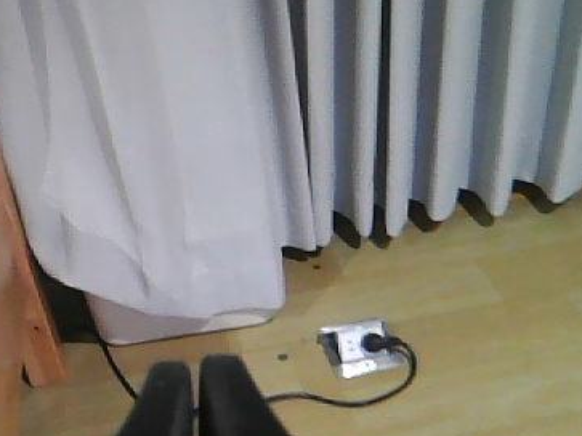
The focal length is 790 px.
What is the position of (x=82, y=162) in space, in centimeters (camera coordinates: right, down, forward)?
(-31.6, -8.5, 118.2)

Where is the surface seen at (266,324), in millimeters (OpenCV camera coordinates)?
(-44, 194, 1452)

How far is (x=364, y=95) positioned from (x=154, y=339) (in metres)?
0.569

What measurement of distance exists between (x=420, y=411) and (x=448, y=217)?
1.672 ft

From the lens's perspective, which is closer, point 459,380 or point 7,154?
point 7,154

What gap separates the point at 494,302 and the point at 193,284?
546 mm

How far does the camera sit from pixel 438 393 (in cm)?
131.1

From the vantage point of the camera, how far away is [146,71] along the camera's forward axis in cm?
115.3

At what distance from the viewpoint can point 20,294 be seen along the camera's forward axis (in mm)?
1162

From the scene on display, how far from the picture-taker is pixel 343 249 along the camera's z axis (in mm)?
1617

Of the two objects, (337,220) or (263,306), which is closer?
(263,306)

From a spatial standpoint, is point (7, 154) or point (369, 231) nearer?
point (7, 154)

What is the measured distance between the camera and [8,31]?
3.641 feet

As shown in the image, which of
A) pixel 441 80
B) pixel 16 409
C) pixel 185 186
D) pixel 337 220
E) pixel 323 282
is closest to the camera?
pixel 16 409

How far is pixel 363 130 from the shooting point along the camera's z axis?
1449 mm

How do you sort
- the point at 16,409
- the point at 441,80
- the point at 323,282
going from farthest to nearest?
1. the point at 323,282
2. the point at 441,80
3. the point at 16,409

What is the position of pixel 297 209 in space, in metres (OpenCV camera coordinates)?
(0.012, -0.017, 1.503)

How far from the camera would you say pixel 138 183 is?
1191 mm

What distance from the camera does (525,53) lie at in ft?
4.699

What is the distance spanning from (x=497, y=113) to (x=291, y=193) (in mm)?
399

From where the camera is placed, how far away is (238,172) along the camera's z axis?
4.151ft

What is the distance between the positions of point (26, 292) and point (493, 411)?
74.5 cm

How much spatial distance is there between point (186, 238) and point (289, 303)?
0.985 feet
